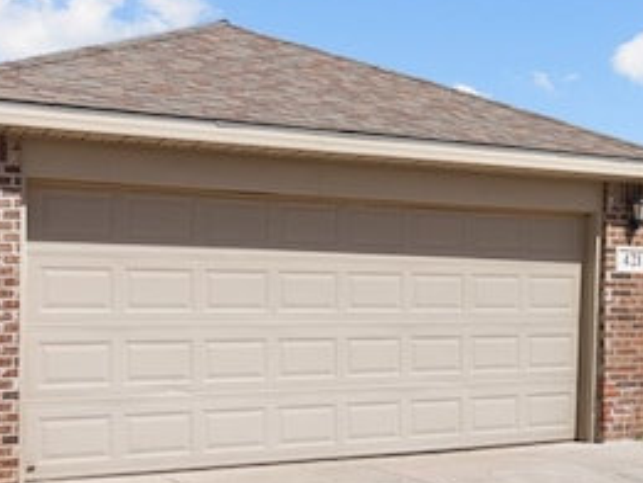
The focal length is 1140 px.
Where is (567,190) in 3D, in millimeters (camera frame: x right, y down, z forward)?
(2390, -490, 11007)

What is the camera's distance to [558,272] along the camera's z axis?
11084 millimetres

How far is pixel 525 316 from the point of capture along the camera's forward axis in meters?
11.0

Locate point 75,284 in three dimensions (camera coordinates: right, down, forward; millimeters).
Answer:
(-1918, 334, 8990)

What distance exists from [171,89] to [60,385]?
2587 mm

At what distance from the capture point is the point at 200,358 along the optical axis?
9.41m

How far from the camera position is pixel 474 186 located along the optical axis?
34.6 feet

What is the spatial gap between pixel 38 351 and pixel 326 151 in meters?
2.80

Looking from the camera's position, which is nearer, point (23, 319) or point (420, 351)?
point (23, 319)

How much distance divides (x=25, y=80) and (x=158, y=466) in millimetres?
3248

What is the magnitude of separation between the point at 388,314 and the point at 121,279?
245cm

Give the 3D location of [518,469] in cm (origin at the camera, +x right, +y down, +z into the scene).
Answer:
(164, 190, 952)

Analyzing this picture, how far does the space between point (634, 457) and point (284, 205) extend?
12.7 ft

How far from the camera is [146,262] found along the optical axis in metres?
9.23

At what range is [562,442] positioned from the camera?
36.5 ft

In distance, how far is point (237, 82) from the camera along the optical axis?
33.8 ft

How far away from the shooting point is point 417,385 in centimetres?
1035

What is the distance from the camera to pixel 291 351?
32.1ft

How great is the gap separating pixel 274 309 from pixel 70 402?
1848 mm

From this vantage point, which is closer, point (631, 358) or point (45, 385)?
point (45, 385)
